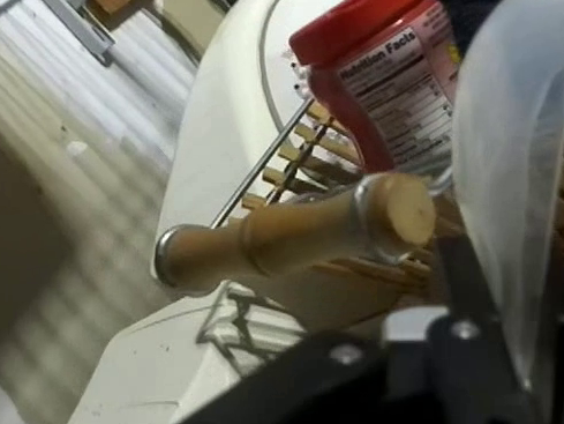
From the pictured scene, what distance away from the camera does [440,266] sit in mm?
157

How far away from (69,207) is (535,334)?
2.242 ft

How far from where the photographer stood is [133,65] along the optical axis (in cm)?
93.6

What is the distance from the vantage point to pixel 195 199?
0.497m

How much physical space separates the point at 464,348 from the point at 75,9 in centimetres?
82.8

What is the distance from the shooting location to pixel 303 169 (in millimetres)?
433

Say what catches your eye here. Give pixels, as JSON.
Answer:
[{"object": "clear handle", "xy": [547, 54]}]

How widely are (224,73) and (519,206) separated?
0.419 metres

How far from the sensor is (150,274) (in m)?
0.814

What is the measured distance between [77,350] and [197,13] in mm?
506

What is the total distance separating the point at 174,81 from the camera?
0.975 m

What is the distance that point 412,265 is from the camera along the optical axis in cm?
39.0

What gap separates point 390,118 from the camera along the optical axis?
368mm

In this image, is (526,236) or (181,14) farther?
(181,14)

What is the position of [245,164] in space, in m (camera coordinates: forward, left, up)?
(0.475, 0.020, 0.027)

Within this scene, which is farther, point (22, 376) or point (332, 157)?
point (22, 376)

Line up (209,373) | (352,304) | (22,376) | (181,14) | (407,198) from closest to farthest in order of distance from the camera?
1. (407,198)
2. (209,373)
3. (352,304)
4. (22,376)
5. (181,14)

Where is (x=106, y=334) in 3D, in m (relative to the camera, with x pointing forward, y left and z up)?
(0.749, 0.150, -0.105)
